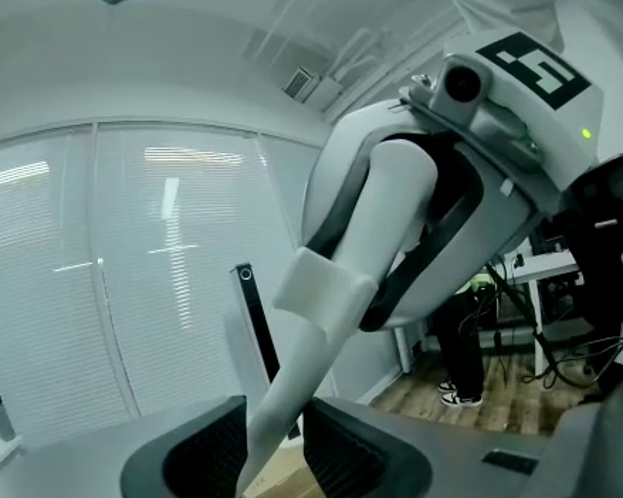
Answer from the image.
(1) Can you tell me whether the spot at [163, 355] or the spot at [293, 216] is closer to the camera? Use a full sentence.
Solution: In the depth comparison of the spot at [163, 355] and the spot at [293, 216], the closer one is the spot at [163, 355].
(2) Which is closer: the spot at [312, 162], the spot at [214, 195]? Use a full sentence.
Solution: Comparing how far the spot at [312, 162] and the spot at [214, 195] are from the camera, the nearer is the spot at [214, 195].
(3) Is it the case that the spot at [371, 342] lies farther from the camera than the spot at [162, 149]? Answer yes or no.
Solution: Yes.
